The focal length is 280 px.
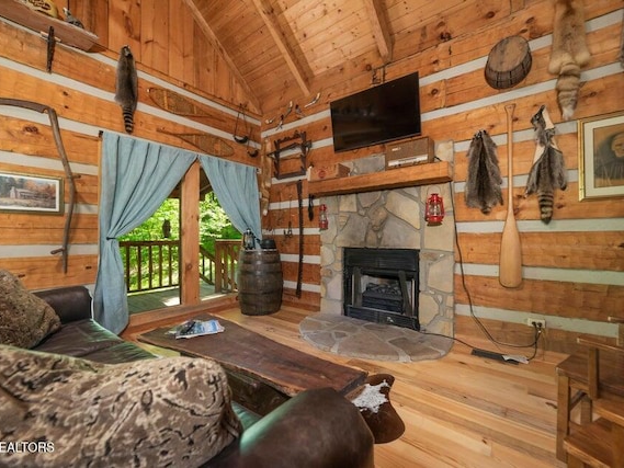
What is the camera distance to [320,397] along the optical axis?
71 cm

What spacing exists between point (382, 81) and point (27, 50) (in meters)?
3.26

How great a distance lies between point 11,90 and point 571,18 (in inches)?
173

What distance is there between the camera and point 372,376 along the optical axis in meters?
1.96

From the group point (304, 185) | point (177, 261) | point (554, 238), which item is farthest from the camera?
point (177, 261)

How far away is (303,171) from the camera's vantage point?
12.2 ft

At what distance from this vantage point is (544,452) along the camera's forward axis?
1.28 m

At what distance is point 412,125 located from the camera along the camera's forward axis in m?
2.81

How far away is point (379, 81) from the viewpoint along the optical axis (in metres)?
3.07

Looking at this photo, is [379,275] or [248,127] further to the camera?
[248,127]

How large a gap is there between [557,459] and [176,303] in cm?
405

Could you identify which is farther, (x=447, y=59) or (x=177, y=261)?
(x=177, y=261)

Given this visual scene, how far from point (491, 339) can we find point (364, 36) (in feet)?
10.8

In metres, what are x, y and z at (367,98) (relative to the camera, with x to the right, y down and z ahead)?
(0.62, -1.50, 3.07)

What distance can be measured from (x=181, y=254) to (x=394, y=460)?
2944 millimetres

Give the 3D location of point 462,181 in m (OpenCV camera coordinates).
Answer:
(1.38, -0.49, 2.58)

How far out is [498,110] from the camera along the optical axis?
2418mm

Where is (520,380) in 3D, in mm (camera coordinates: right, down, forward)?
(1395, 984, 1880)

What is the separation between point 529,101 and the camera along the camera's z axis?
7.51 feet

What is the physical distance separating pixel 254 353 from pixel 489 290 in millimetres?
2106

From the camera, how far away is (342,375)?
121 cm

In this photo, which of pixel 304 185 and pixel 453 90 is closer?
pixel 453 90

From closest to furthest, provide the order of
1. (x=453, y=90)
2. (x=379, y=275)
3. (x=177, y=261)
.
1. (x=453, y=90)
2. (x=379, y=275)
3. (x=177, y=261)
